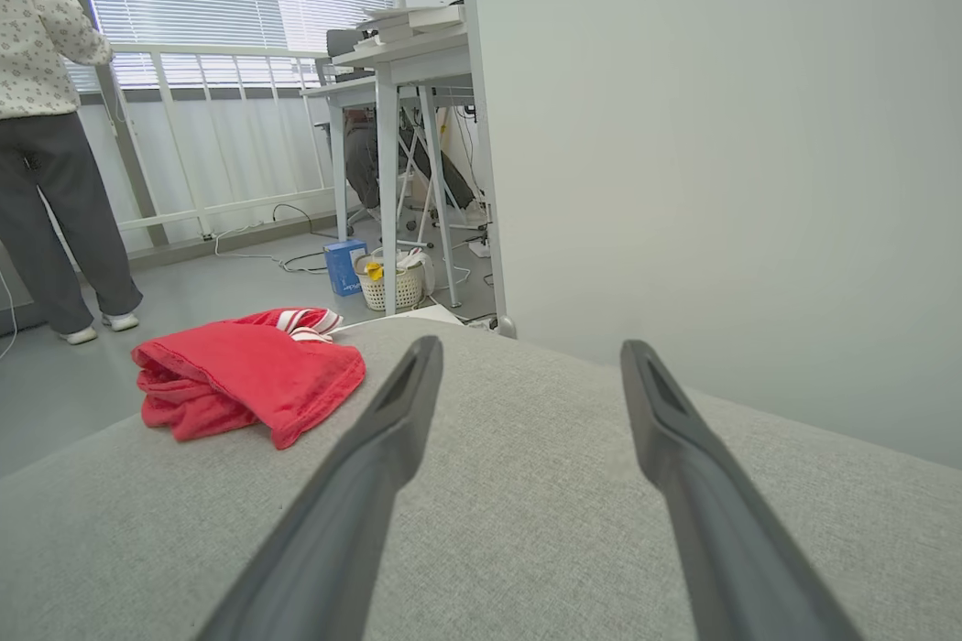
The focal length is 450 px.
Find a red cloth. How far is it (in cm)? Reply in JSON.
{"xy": [249, 369], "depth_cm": 34.5}
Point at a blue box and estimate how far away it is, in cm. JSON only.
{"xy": [344, 253], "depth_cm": 160.5}
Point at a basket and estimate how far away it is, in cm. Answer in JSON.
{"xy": [409, 277], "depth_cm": 144.5}
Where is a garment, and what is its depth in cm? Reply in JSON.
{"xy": [17, 154], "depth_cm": 119.3}
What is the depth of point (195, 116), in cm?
229.7
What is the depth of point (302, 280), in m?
1.886
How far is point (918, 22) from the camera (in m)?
0.332
